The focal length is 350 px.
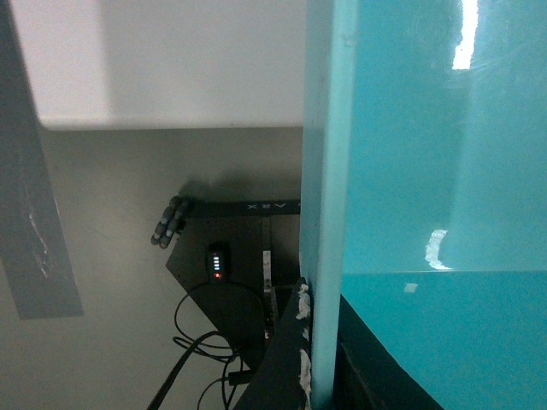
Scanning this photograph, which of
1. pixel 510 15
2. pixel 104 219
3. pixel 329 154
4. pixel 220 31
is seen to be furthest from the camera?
pixel 104 219

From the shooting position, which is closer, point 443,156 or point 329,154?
point 329,154

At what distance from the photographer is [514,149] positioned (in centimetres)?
16.5

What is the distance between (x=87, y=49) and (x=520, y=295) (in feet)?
1.045

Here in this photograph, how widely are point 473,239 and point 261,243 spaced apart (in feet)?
2.355

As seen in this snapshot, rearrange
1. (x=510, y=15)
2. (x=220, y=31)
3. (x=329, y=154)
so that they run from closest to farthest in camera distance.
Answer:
1. (x=329, y=154)
2. (x=510, y=15)
3. (x=220, y=31)

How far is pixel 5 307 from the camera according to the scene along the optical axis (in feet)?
3.229

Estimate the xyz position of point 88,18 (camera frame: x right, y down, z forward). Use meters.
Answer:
(-0.134, -0.136, 0.239)

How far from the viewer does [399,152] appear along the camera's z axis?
16.0 centimetres

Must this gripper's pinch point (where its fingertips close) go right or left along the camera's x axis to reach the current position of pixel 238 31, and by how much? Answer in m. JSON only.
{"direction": "left", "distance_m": 0.039}

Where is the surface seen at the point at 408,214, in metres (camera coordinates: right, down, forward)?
(0.065, 0.001, 0.172)

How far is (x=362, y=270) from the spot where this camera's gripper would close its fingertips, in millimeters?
90

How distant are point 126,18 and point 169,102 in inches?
2.48

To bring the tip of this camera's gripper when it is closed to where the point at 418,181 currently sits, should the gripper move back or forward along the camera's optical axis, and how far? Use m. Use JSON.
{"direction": "forward", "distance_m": 0.065}

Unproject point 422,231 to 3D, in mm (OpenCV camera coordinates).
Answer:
(74, 10, 176)

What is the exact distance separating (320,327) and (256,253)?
814mm

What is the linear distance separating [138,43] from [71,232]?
849mm

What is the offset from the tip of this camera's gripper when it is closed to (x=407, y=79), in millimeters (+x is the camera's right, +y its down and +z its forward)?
(47, -81, 50)

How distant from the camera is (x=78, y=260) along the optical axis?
924mm

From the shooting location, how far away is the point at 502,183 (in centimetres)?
17.0

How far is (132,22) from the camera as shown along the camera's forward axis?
241 millimetres

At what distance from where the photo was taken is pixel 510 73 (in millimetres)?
154

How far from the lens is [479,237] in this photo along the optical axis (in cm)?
18.1

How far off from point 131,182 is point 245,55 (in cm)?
76.4

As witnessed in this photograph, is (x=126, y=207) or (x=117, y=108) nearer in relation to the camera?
(x=117, y=108)

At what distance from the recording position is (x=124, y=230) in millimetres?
905

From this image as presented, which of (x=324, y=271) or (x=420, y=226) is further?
(x=420, y=226)
